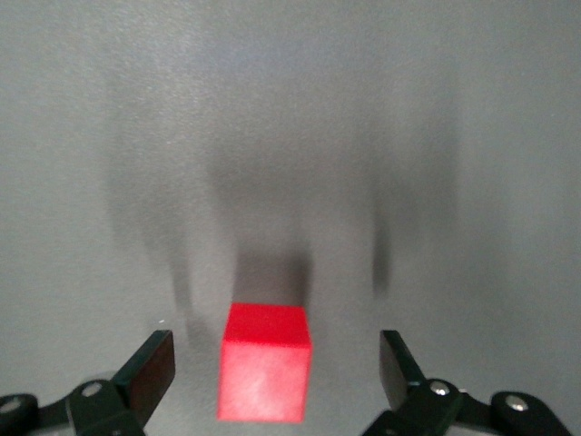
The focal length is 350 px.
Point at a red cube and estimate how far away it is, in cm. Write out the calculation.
Position in the image: (267, 347)
Opposite edges: (221, 360), (310, 366)
Size in pixels = sqrt((310 - 221)^2 + (366 - 360)^2) = 89 px
Physical size ≈ 3.4 cm
Distance from the camera = focal length * physical size / size in pixels = 350 * 3.4 / 89 = 13.4 cm
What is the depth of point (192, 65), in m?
0.144
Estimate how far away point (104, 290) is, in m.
0.160
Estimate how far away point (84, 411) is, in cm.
9.6
